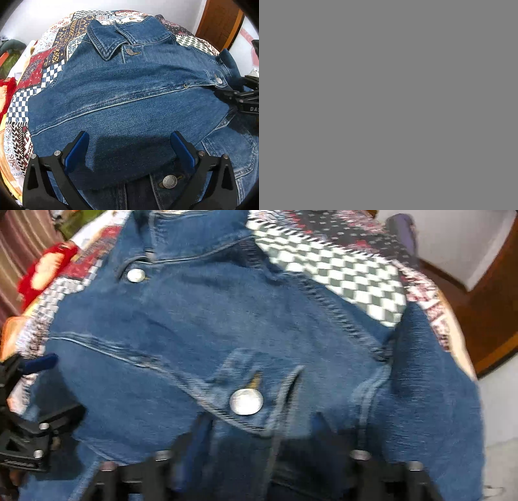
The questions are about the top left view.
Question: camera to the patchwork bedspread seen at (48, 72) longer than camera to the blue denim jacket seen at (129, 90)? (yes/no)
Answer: Yes

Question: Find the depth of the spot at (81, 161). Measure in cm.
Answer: Close to 9.3 centimetres.

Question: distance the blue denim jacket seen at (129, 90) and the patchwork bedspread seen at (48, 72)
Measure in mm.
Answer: It comes to 239 millimetres.

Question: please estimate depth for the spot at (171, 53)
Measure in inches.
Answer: Estimated at 6.9 inches.

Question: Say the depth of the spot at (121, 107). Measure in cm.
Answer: That's 12.5 centimetres.

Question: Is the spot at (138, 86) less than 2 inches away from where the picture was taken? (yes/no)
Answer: No

